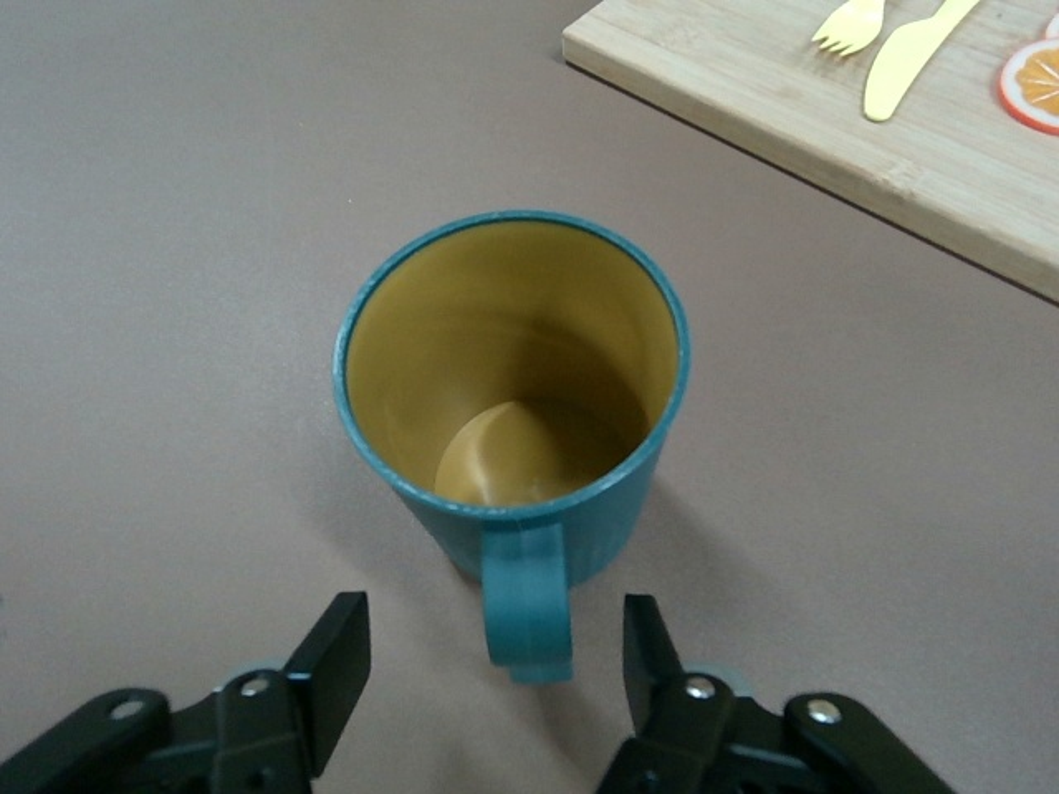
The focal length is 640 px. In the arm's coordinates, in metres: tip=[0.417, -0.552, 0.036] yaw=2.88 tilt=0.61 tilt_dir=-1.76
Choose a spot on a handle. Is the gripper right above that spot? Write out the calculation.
Handle: at (530, 621)
Where the gripper would land: (494, 646)
Error right in the image ≈ 0.012 m
Error up in the image ≈ -0.001 m
Image right, in the arm's axes = (cos(yaw), sin(yaw)) = (cos(2.88), sin(2.88)) = (-0.966, 0.259)
Image up, in the arm's axes = (-sin(yaw), cos(yaw)) = (-0.259, -0.966)
Move = error right · image right + error up · image up = 0.012 · (-0.966, 0.259) + (-0.001) · (-0.259, -0.966) = (-0.011, 0.004) m
Target = tip + move = (0.417, -0.552) + (-0.011, 0.004) = (0.406, -0.548) m
Length of the move = √((-0.011)² + 0.004²) = 0.012 m
Lined up (within 0.02 m)? 0.012 < 0.02, so yes
